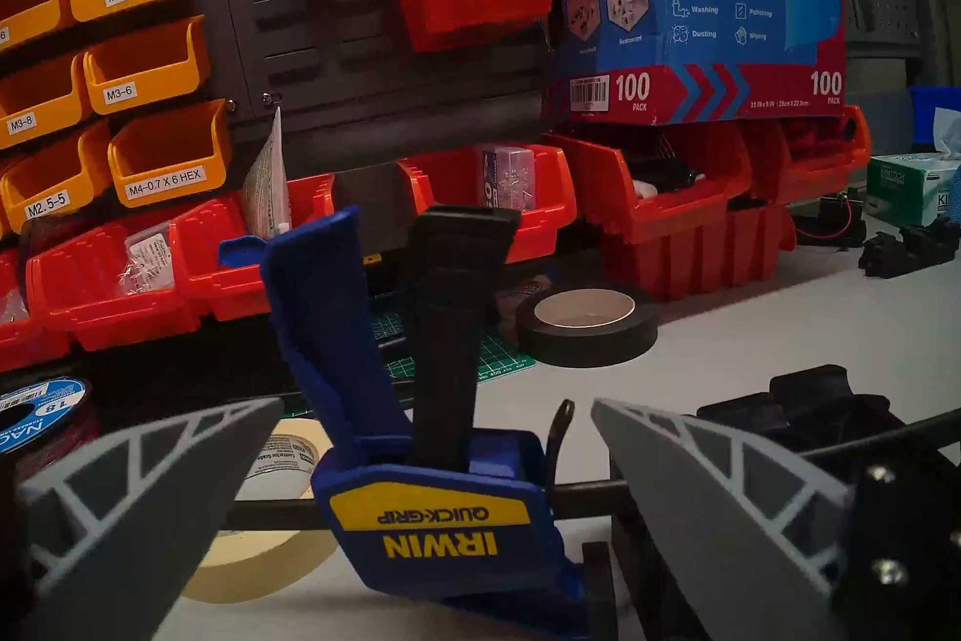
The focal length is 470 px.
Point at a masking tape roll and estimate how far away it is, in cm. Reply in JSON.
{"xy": [243, 566], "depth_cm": 18.9}
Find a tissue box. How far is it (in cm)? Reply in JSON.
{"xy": [892, 197], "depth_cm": 47.6}
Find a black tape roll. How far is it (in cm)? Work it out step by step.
Location: (598, 324)
Edge pixels: (517, 331), (656, 320)
Span in pixels = sqrt((656 - 517)^2 + (331 - 320)^2) = 139 px
Actual span: about 10.2 cm
Depth = focal length * actual span / span in pixels = 470 * 10.2 / 139 = 34.5 cm
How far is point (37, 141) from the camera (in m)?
0.375
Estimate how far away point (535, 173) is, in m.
0.329
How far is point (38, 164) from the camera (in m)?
0.374
